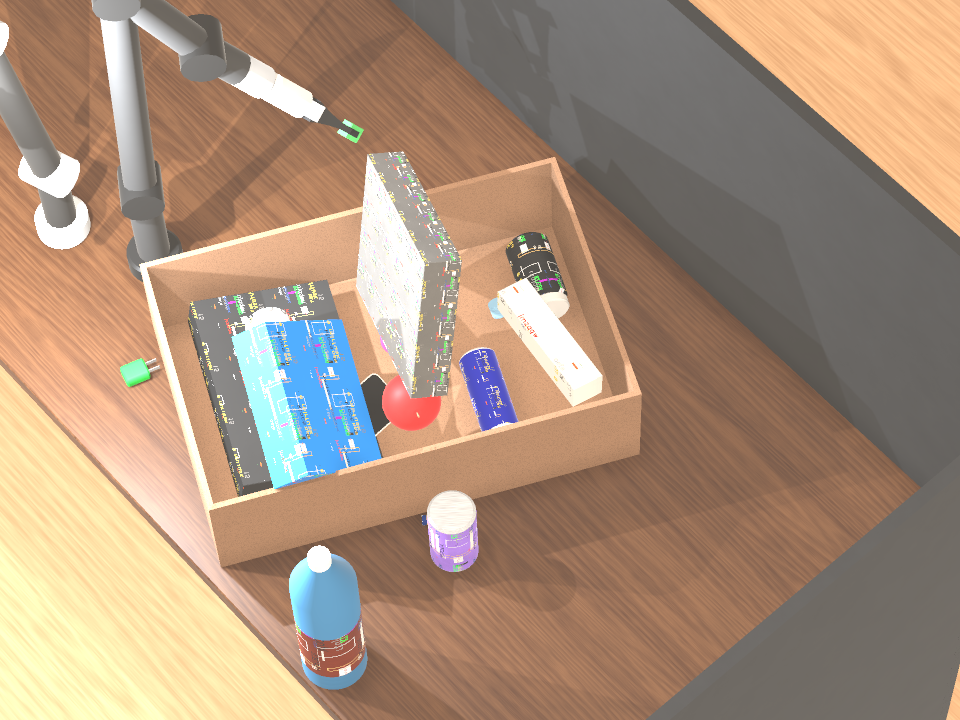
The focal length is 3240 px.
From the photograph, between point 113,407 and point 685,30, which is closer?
point 685,30

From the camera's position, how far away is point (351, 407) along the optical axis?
437.1 cm

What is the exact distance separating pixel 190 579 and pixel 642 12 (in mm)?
1585

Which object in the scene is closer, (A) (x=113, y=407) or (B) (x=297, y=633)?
(B) (x=297, y=633)

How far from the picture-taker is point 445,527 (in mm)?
4307

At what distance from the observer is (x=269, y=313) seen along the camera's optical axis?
175.55 inches

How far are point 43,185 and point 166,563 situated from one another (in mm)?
1044

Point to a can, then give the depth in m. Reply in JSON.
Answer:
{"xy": [487, 388], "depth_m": 4.487}

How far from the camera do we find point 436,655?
434.8 centimetres

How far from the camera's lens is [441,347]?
4.298 meters

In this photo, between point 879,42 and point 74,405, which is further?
point 879,42

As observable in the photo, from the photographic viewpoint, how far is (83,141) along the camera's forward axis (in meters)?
4.778

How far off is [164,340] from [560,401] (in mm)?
564

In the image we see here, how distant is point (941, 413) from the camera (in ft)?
13.974

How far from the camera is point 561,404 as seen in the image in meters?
4.532

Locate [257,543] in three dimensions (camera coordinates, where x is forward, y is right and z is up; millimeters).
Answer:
(4393, -302, -249)

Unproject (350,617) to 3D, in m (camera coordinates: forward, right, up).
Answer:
(4.168, -0.167, -0.332)

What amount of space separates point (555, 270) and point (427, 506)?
398mm
